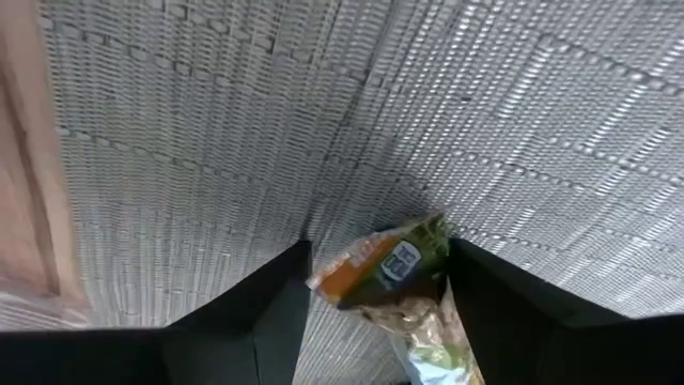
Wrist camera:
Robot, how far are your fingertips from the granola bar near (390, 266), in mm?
16
